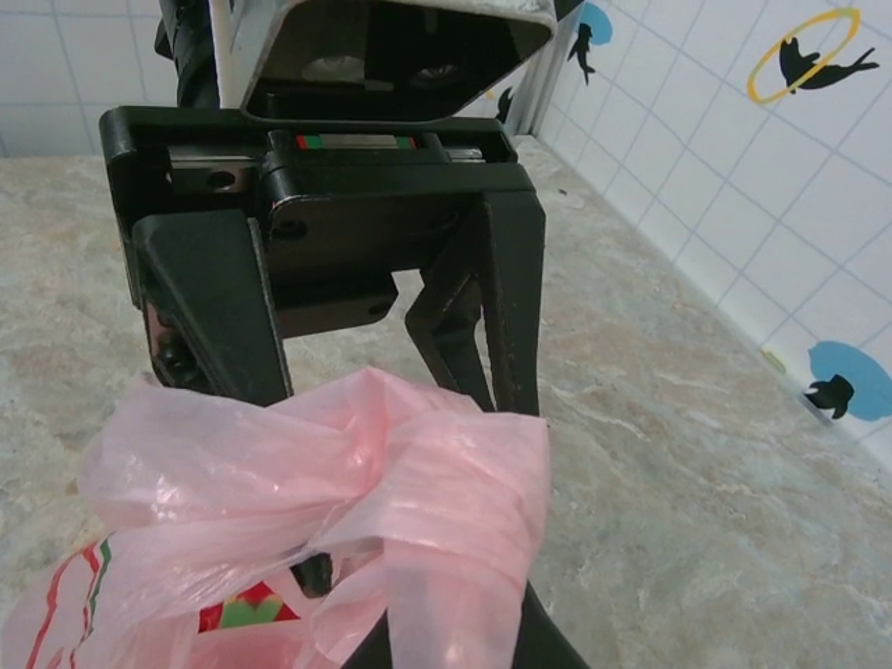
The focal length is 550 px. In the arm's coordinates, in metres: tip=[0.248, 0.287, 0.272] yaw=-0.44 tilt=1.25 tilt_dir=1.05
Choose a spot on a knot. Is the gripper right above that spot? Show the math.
Knot: at (370, 475)
Where the gripper would land: (463, 534)
Gap right in the picture: about -0.017 m
Gap up in the picture: about 0.008 m
Picture right, in the arm's axes = (cos(yaw), sin(yaw)) = (cos(-0.44), sin(-0.44)) = (0.905, -0.426)
Picture up, in the arm's axes = (-sin(yaw), cos(yaw)) = (0.426, 0.905)
Move = gap right * picture right + gap up * picture up = -0.017 * (0.905, -0.426) + 0.008 * (0.426, 0.905) = (-0.012, 0.014) m
Target = tip + move = (0.248, 0.287) + (-0.012, 0.014) = (0.236, 0.301) m
Length of the move = sqrt((-0.012)^2 + 0.014^2) = 0.018 m
Lined up (within 0.02 m)? 0.018 < 0.02, so yes
